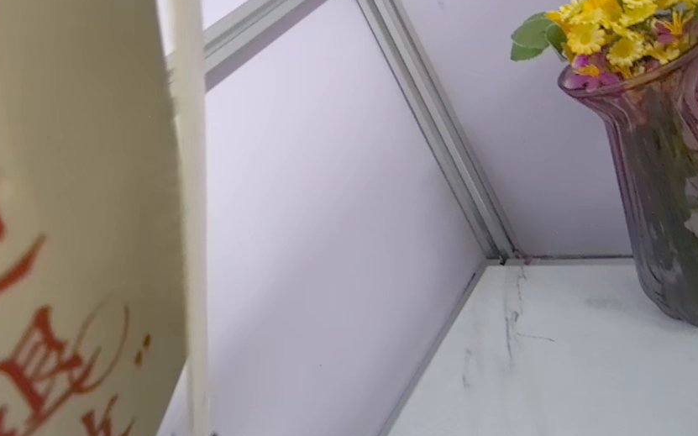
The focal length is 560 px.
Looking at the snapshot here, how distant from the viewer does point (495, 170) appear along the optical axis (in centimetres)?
72.6

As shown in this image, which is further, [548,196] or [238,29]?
[548,196]

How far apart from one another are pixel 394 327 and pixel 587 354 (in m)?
0.173

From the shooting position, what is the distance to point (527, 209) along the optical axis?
0.735m

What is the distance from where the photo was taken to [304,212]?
0.566m

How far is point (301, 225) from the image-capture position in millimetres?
563

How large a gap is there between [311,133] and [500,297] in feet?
0.886

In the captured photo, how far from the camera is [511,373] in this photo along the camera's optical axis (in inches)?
23.21

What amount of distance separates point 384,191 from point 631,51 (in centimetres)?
26.8

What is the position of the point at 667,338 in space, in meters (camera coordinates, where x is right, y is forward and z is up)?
(0.249, 0.555, -0.088)

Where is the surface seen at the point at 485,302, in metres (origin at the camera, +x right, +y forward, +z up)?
(0.137, 0.686, -0.083)

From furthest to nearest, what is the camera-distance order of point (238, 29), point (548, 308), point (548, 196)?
1. point (548, 196)
2. point (548, 308)
3. point (238, 29)

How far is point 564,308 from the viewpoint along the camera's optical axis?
63.0cm

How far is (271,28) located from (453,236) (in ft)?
1.089

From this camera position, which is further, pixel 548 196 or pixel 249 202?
pixel 548 196

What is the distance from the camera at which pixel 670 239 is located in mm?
524

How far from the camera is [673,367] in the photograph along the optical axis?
530 millimetres

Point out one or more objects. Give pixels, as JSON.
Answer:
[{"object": "hanging postcard", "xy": [189, 120]}]
